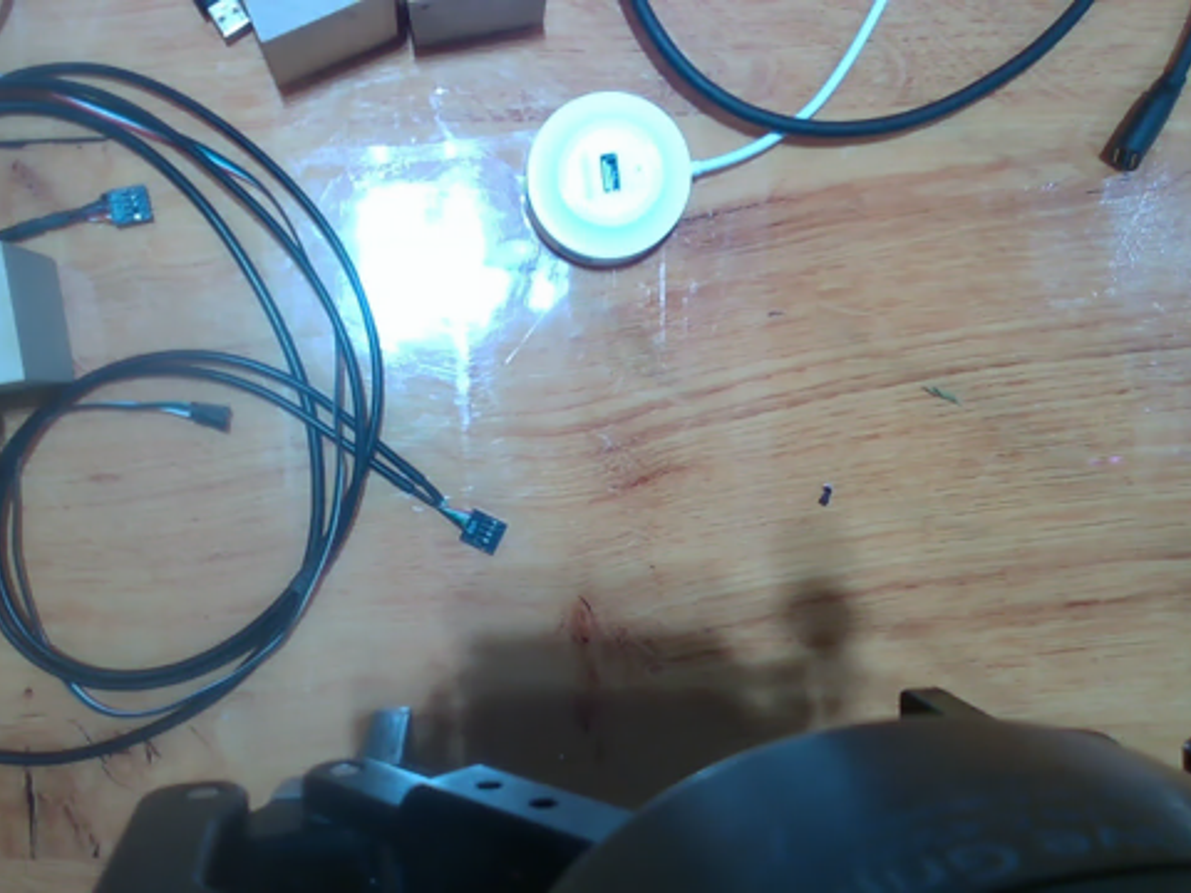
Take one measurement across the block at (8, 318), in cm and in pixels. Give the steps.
Real size: about 5.0 cm
Opposite edges: (8, 244), (8, 390)
Size in pixels = 390 - 244 = 146 px
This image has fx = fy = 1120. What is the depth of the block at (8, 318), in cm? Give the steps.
Depth = focal length * real size / size in pixels = 1120 * 5.0 / 146 = 38.4 cm
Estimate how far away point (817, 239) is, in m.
0.423
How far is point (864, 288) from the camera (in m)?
0.424
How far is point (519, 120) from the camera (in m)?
0.423
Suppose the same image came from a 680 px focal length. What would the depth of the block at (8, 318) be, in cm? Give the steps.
Depth = focal length * real size / size in pixels = 680 * 5.0 / 146 = 23.3 cm
